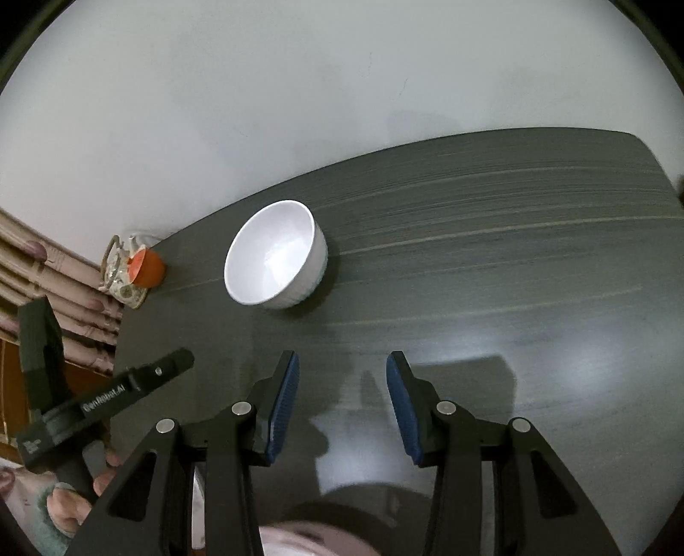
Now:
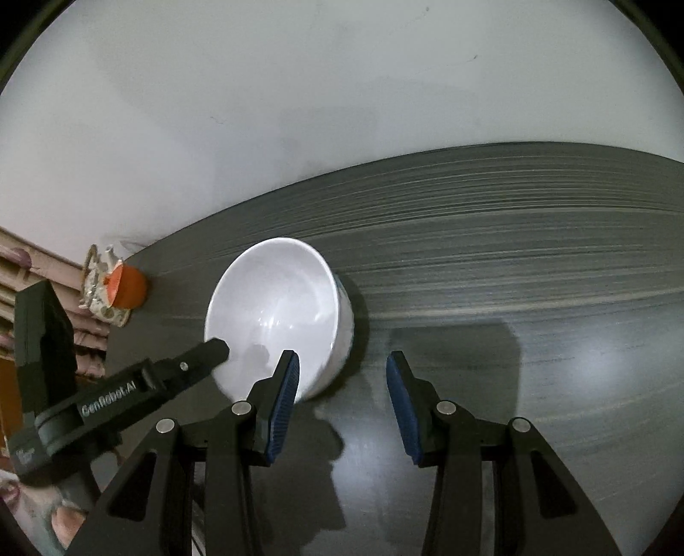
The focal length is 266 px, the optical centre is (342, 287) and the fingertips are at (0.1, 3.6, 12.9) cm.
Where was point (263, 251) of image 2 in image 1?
[268, 219]
